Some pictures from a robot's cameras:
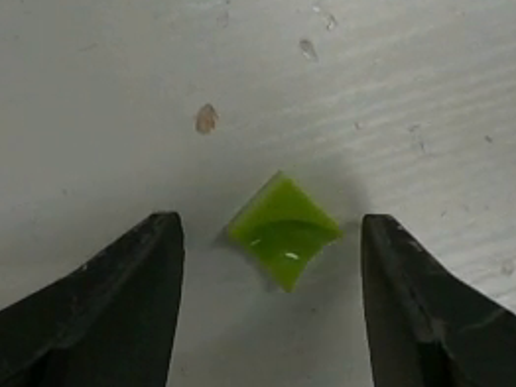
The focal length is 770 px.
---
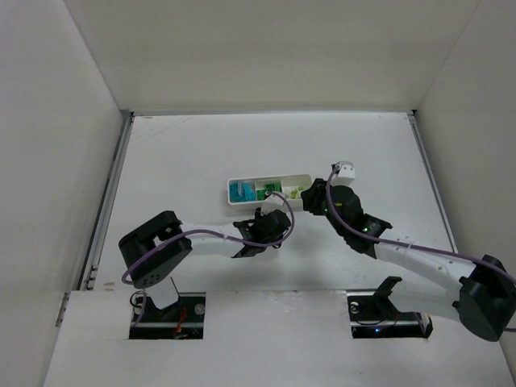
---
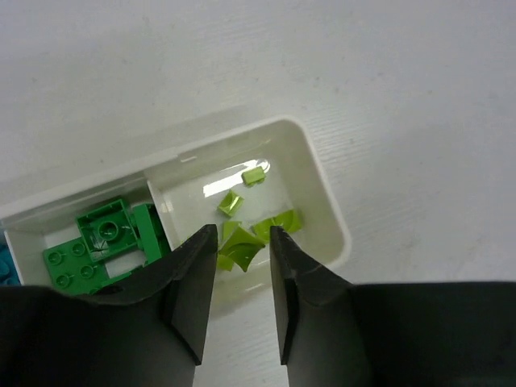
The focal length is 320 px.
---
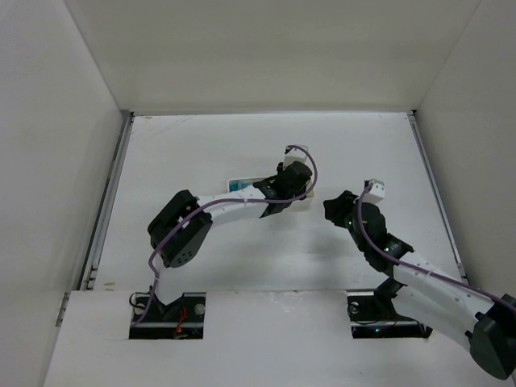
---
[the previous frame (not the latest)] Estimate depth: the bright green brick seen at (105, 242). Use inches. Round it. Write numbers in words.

eight inches

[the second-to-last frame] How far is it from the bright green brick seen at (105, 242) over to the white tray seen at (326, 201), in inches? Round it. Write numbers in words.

six inches

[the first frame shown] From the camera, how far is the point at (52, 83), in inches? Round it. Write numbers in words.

six inches

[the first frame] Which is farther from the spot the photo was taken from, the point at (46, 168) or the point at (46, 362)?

the point at (46, 168)

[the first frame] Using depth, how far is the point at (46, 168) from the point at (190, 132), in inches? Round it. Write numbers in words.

one inch

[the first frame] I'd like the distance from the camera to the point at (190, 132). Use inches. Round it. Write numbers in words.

six inches

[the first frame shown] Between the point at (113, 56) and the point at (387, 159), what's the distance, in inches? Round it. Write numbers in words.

two inches

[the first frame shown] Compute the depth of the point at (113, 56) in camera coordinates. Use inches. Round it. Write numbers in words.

six inches

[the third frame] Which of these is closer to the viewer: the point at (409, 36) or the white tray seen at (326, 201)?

the white tray seen at (326, 201)

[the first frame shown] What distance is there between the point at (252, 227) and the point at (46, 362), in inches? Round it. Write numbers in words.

three inches

